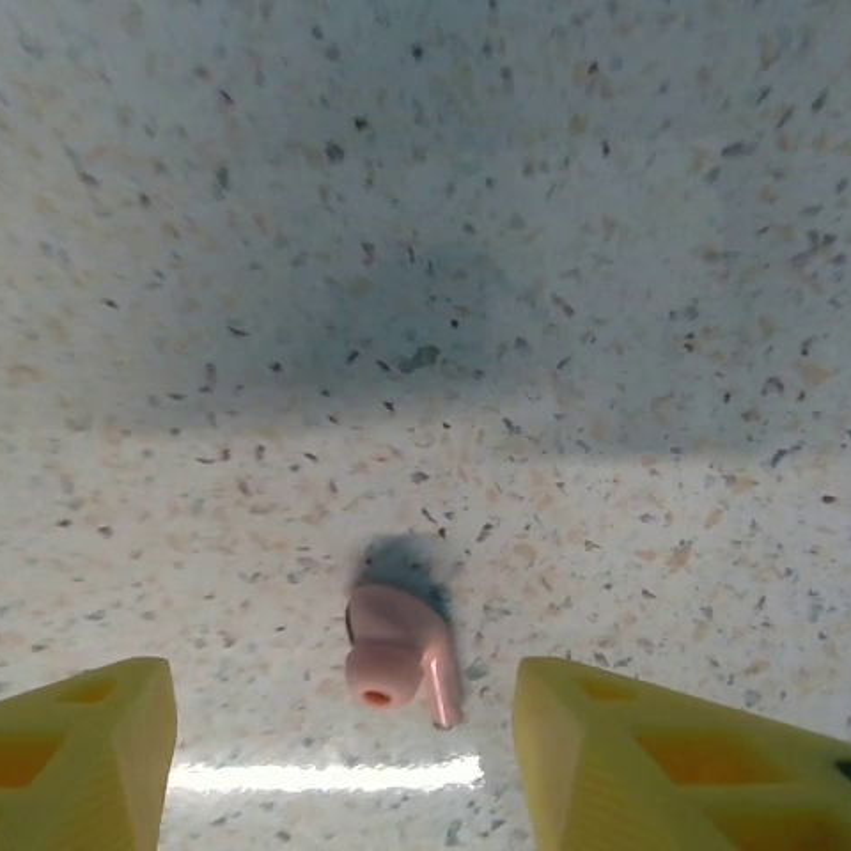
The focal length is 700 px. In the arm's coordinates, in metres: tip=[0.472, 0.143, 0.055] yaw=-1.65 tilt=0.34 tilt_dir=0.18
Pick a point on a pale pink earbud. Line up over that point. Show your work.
Pale pink earbud: at (399, 655)
Going straight down, the gripper lands at: (357, 602)
Error right in the picture ≈ 0.008 m
Error up in the picture ≈ -0.006 m
Picture right, in the arm's axes = (cos(yaw), sin(yaw)) = (cos(-1.65), sin(-1.65)) = (-0.079, -0.997)
Picture up, in the arm's axes = (-sin(yaw), cos(yaw)) = (0.997, -0.079)
Move = error right × picture right + error up × picture up = 0.008 × (-0.079, -0.997) + (-0.006) × (0.997, -0.079) = (-0.007, -0.008) m
Goal = tip + move = (0.472, 0.143) + (-0.007, -0.008) = (0.465, 0.135) m
Length of the move = √((-0.007)² + (-0.008)²) = 0.011 m
Lined up before moving (within 0.02 m)? 0.011 < 0.02, so yes
